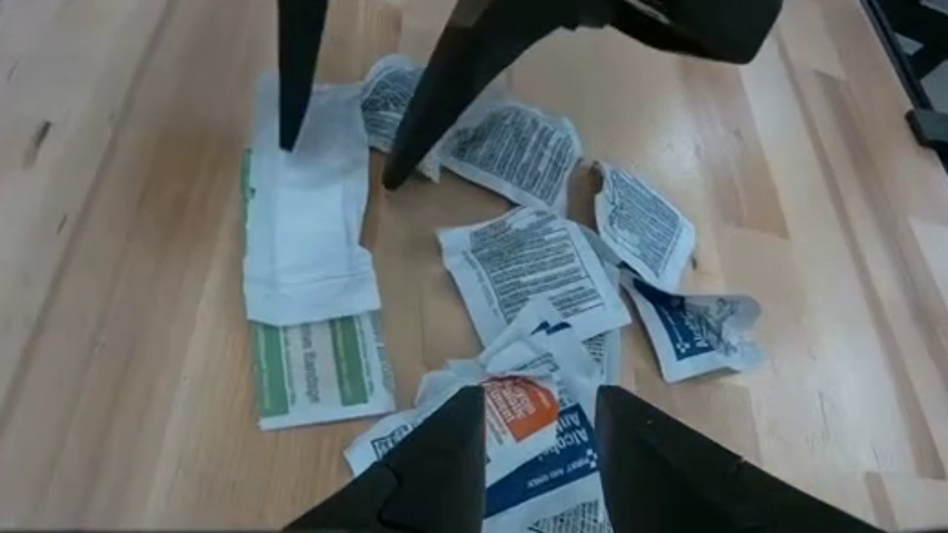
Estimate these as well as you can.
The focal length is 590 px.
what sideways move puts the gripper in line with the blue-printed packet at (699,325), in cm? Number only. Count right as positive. +6.1
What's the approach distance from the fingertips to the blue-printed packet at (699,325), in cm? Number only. 9.3
